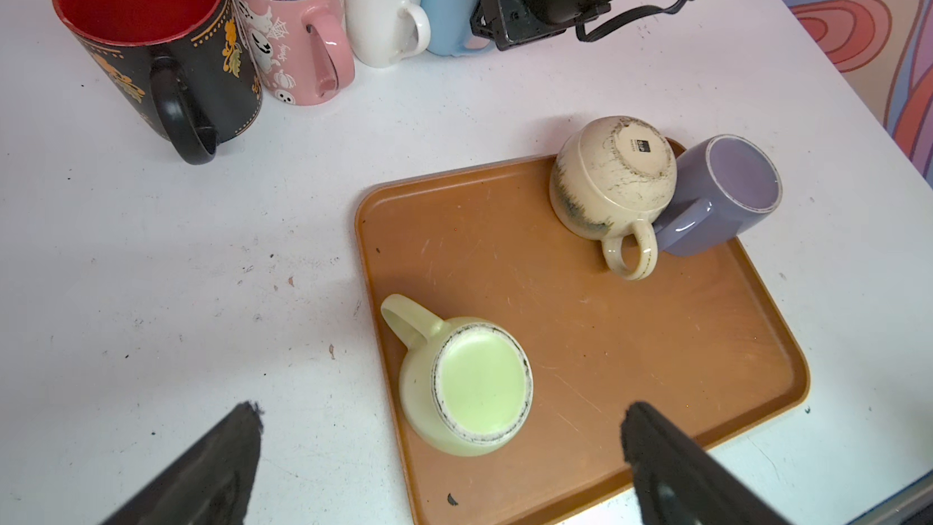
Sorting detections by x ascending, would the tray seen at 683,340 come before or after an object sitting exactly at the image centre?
after
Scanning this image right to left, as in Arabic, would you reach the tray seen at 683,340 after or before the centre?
before
